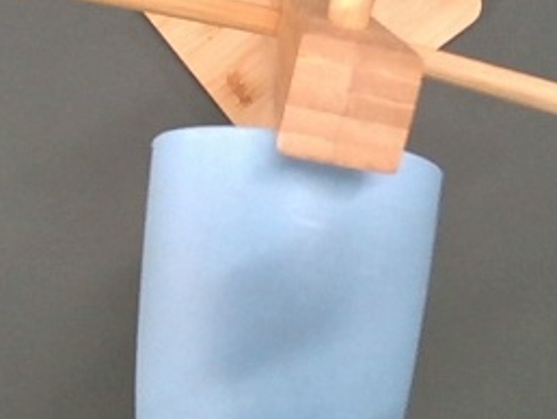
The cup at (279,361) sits 7.5 inches from the camera.
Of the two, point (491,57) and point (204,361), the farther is point (491,57).
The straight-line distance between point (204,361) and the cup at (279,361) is 0.7 inches.
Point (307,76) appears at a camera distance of 6.3 inches.
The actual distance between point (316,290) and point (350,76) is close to 2.0 inches.
